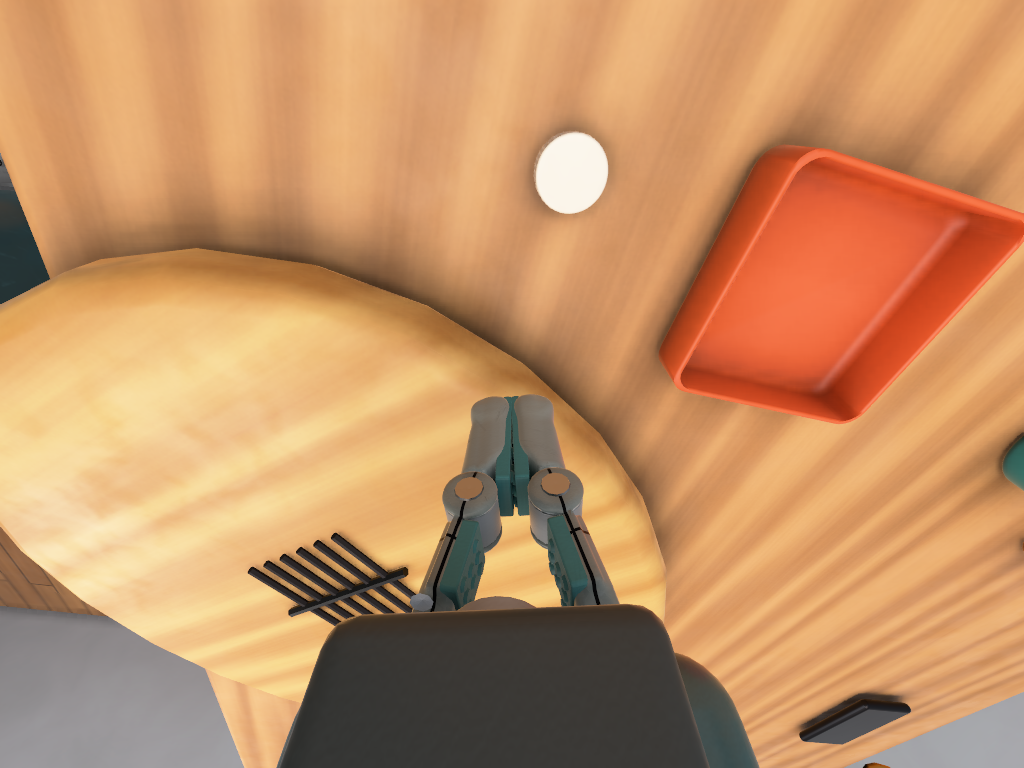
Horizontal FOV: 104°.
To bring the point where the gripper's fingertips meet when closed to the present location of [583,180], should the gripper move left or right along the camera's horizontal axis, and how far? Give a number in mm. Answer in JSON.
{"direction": "right", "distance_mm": 29}

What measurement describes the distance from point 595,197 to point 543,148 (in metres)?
0.029

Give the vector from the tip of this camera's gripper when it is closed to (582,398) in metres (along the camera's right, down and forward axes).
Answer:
(0.042, -0.007, 0.122)

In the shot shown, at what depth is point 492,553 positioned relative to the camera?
25.1 cm

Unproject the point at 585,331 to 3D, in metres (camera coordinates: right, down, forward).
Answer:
(0.040, -0.028, 0.216)

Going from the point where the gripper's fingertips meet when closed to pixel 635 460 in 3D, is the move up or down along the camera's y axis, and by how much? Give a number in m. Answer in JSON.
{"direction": "down", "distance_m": 0.036}

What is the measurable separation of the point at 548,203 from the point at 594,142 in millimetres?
28

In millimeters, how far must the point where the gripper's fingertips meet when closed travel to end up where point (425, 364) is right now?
72

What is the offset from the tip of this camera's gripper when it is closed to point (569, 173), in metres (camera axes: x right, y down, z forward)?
(0.023, -0.101, 0.043)

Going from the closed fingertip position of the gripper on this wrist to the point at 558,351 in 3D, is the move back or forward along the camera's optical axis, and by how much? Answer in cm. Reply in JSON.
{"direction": "forward", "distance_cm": 10.3}

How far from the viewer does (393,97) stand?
158 millimetres

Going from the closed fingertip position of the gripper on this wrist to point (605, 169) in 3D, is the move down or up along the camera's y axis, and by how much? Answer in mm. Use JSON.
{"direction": "up", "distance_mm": 102}

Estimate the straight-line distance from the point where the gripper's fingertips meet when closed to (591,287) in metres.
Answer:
0.113

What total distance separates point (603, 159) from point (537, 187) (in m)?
0.028

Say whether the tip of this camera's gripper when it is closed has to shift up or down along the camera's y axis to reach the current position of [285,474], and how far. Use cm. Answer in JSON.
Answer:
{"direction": "down", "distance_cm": 3.2}

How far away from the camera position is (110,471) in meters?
0.207

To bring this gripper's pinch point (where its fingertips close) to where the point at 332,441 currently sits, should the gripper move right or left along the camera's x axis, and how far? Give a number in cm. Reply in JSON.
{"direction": "left", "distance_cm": 8.9}

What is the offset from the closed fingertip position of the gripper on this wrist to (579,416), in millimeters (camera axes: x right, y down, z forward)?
(38, 3, 109)

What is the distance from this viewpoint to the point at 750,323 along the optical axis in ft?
0.693

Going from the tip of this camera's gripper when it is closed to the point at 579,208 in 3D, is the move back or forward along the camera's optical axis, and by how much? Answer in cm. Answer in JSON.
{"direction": "forward", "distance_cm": 5.0}
